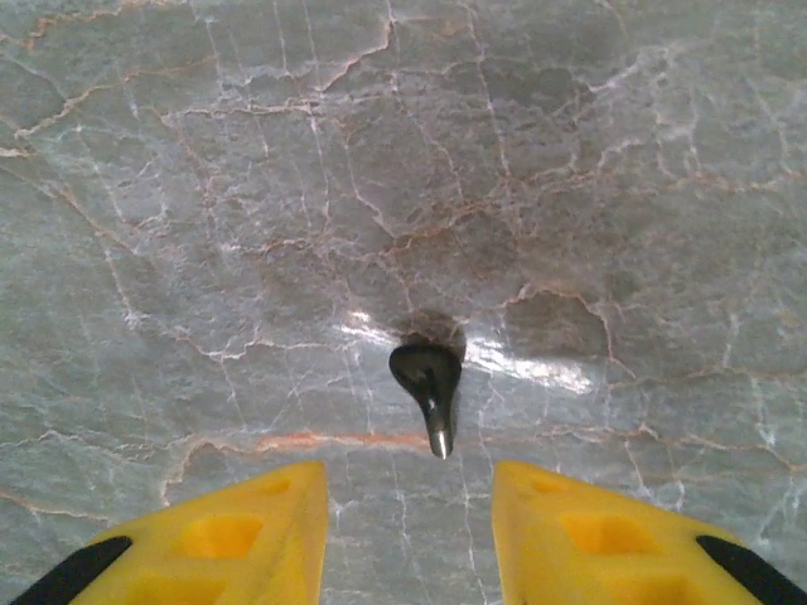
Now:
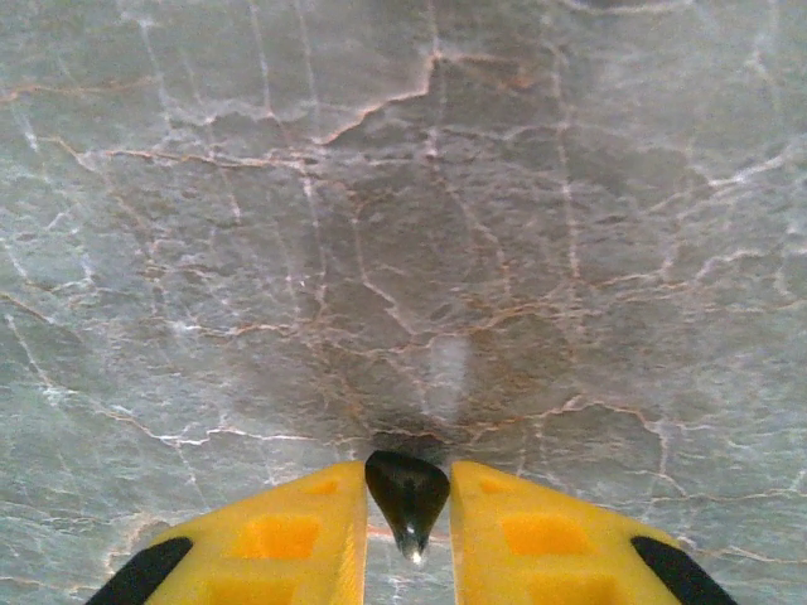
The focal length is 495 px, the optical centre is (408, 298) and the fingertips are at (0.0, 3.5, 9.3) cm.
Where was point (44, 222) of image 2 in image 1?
[137, 171]
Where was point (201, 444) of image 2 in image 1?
[239, 358]
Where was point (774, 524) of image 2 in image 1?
[720, 406]
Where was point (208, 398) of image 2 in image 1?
[245, 312]
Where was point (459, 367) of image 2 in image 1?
[432, 264]
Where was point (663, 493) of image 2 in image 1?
[617, 378]
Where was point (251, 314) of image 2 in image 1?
[276, 231]
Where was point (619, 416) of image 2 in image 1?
[565, 301]
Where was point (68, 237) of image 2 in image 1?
[152, 181]
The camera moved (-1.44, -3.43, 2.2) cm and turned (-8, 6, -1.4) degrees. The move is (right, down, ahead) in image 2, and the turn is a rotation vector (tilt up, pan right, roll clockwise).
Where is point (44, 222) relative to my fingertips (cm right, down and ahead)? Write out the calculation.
Match in image 1: (137, 171)
Lens distortion: small
Without the rotation = (137, 171) rotated by (8, -6, 1.4) degrees = (53, 74)
Parallax in y = 74 - 222 = -148 px
Pixels from centre = 74 - 298 = -224 px
Depth = (focal length · move down - pixels from centre · move ahead) / parallax = (495 · (-3.43) - (-224) · 2.2) / (-148) = (-1697.85 - (-492.8)) / (-148) = -1205.05 / (-148) = 8.1 cm
Right of the camera = (x - centre x) · depth / focal length = (44 - 408) · 8.1 / 495 = -6.0 cm
Down from the camera = (y - centre y) · depth / focal length = (222 - 298) · 8.1 / 495 = -1.2 cm
From the fingertips = (right, down, depth) - fingertips = (-6.0, -1.2, 8.1) - (0.0, 3.5, 9.3) = (-6.0, -4.7, -1.2) cm
Between the fingers? no
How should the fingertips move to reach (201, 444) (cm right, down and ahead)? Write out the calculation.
Match in image 1: (239, 358)
Lens distortion: small
Without the rotation = (239, 358) rotated by (8, -6, 1.4) degrees = (179, 285)
Parallax in y = 285 - 444 = -159 px
Pixels from centre = 285 - 298 = -13 px
Depth = (focal length · move down - pixels from centre · move ahead) / parallax = (495 · (-3.43) - (-13) · 2.2) / (-159) = (-1697.85 - (-28.6)) / (-159) = -1669.25 / (-159) = 10.5 cm
Right of the camera = (x - centre x) · depth / focal length = (201 - 408) · 10.5 / 495 = -4.4 cm
Down from the camera = (y - centre y) · depth / focal length = (444 - 298) · 10.5 / 495 = 3.1 cm
From the fingertips = (right, down, depth) - fingertips = (-4.4, 3.1, 10.5) - (0.0, 3.5, 9.3) = (-4.4, -0.4, 1.2) cm
Between the fingers? maybe
